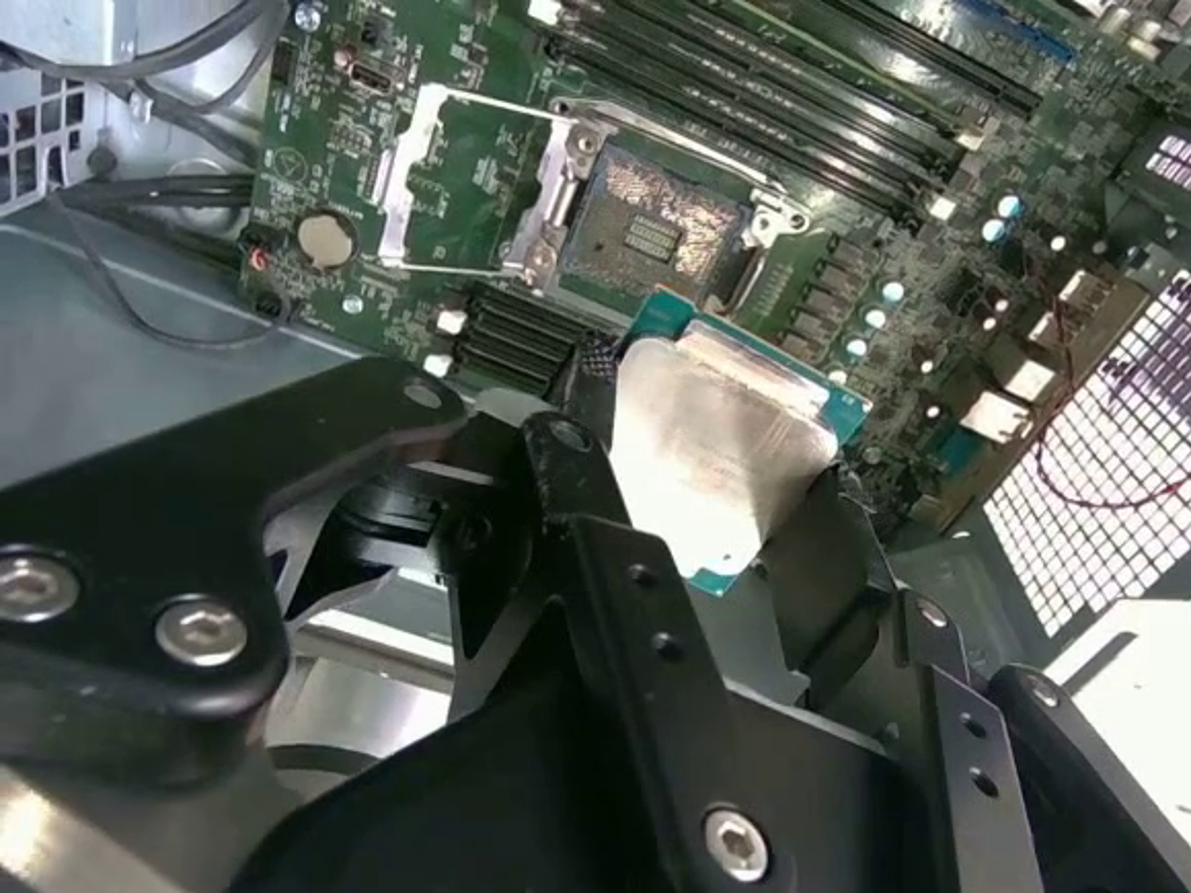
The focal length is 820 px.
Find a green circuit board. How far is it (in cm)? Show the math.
Position in the image: (892, 118)
Endpoints: (282, 42), (1058, 287)
Apparent size = sqrt((1058 - 282)^2 + (287 - 42)^2) = 814 px
Real size ≈ 29.0 cm
Distance = focal length * real size / apparent size = 820 * 29.0 / 814 = 29.2 cm
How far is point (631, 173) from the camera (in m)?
0.291
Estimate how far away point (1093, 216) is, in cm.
29.9
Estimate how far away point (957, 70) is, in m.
0.268
